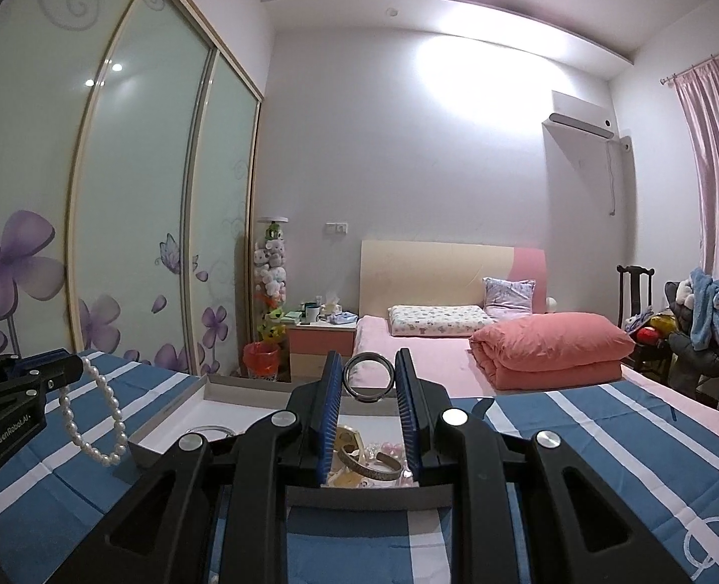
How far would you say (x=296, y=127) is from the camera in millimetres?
2179

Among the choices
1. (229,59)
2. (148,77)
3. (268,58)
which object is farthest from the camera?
(268,58)

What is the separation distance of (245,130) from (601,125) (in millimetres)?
3082

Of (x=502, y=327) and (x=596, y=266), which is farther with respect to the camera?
(x=596, y=266)

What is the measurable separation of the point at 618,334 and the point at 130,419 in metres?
1.548

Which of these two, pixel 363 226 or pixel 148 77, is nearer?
pixel 148 77

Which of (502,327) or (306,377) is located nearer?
(502,327)

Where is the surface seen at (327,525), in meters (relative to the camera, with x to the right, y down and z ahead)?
(-0.028, 0.194, 0.203)

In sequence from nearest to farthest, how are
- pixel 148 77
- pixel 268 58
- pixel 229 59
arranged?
pixel 148 77 < pixel 229 59 < pixel 268 58

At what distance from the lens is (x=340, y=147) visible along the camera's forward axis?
2182 millimetres

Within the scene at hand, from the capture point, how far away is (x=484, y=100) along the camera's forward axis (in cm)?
206.9

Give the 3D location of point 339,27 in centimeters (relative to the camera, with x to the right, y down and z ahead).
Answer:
(-20.8, -239.4, 205.4)

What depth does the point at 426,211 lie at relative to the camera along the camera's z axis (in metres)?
2.199

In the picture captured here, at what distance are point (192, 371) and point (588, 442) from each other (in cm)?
176.6

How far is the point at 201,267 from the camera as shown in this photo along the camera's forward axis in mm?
1613

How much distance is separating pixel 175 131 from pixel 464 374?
1.809 m

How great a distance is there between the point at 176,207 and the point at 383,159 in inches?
59.11

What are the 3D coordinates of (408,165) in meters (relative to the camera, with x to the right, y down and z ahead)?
(0.365, -0.949, 2.171)

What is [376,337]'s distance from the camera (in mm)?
1779

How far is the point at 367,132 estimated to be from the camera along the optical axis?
2.159m

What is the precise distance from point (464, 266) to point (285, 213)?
138.8 centimetres

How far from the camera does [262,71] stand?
2008 millimetres

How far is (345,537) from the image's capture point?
0.624 feet
